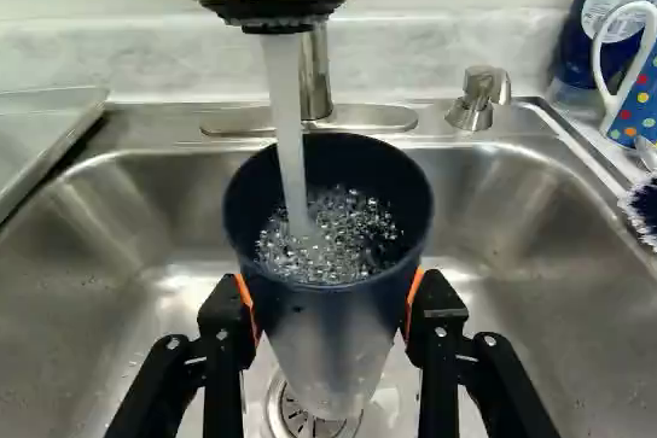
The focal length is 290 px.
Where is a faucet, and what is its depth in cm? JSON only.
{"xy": [475, 112], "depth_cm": 33.3}
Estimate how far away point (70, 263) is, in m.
0.31
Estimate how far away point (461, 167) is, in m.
0.34
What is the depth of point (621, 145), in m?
0.31
